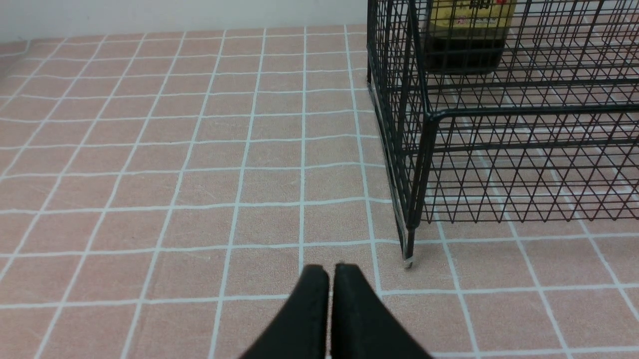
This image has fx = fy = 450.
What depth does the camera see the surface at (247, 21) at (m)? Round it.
0.60 metres
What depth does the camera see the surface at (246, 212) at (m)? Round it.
0.35 metres
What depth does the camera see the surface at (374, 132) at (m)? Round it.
0.43 metres
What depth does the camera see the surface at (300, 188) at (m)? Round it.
0.37 metres
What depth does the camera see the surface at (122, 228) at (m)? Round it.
0.34 metres
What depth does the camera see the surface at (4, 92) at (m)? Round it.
0.49 metres
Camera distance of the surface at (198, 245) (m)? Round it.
0.33 metres
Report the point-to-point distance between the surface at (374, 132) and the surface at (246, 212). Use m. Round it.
0.15 metres
